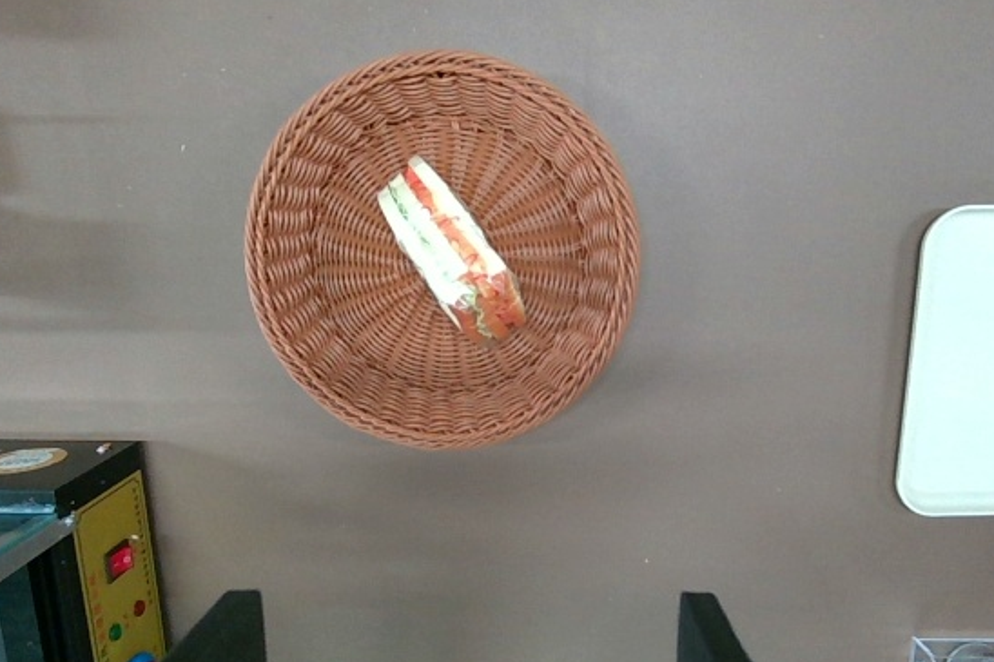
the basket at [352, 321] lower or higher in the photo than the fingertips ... Higher.
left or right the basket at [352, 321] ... Left.
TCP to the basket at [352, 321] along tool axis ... 16.8 inches.
